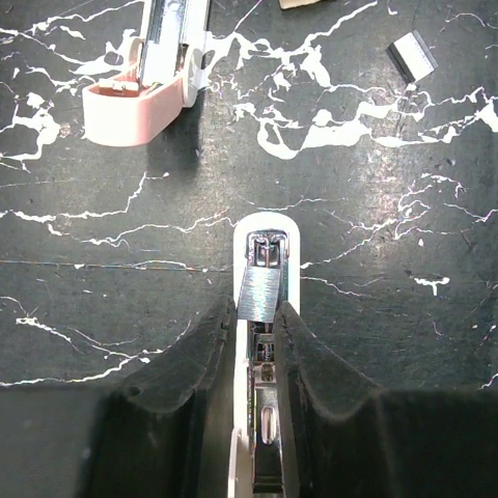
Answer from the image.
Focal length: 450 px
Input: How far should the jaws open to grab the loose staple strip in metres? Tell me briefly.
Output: Best guess: 0.017 meters.
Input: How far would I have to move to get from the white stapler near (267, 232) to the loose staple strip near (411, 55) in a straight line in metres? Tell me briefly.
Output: Close to 0.105 meters.
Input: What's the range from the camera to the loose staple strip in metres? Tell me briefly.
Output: That's 0.204 meters.
